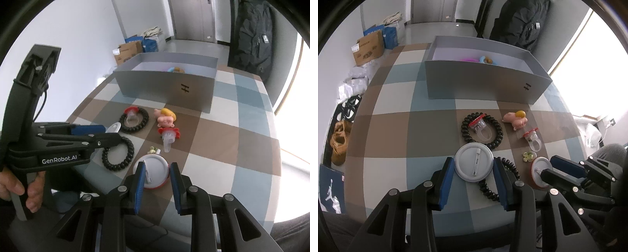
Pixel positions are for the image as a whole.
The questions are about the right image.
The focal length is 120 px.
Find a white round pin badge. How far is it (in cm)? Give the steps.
Pixel: (474, 161)
Edge pixels: (472, 142), (475, 182)
Apparent size = sqrt((475 - 472)^2 + (182 - 142)^2) = 40 px
Physical size: about 4.2 cm
Depth = focal length * physical size / apparent size = 120 * 4.2 / 40 = 12.6 cm
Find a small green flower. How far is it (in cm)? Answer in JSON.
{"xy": [528, 156], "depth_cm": 14.1}
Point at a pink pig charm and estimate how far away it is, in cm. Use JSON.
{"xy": [516, 119], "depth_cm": 15.0}
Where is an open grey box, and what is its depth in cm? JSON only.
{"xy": [483, 87], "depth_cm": 15.1}
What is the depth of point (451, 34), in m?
1.18
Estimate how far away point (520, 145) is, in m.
0.15
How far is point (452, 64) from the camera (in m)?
0.11
